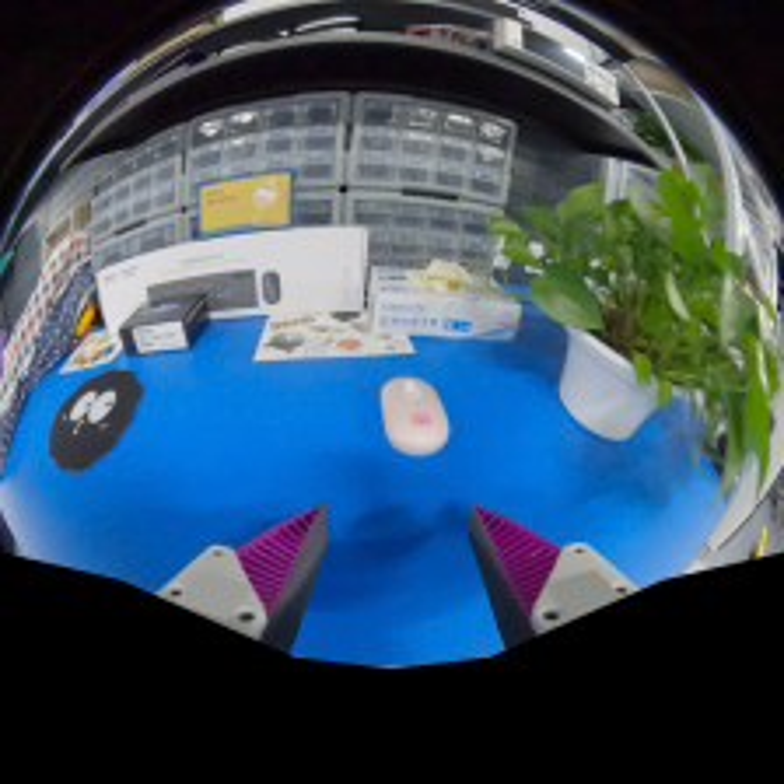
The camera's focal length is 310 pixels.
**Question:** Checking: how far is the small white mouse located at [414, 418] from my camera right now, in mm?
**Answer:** around 262 mm

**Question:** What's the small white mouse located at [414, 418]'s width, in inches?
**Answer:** around 2.1 in

